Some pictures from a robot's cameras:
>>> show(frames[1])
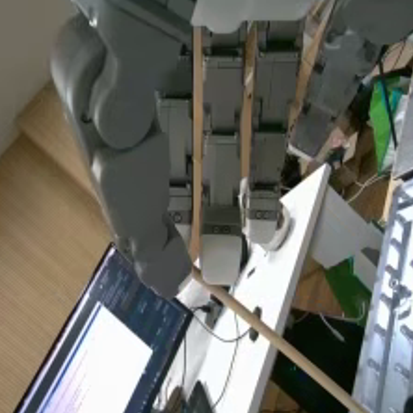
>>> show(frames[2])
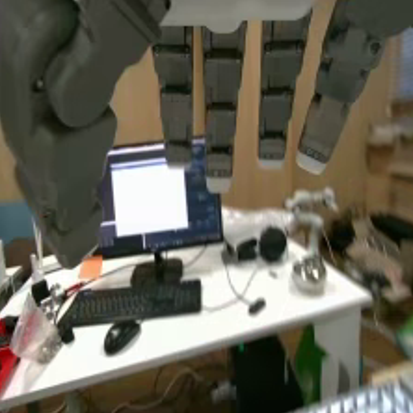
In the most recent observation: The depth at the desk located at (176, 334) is 714 mm.
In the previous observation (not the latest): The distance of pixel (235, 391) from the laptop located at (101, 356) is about 441 mm.
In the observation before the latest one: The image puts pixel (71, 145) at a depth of 2370 mm.
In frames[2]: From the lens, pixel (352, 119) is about 3007 mm away.
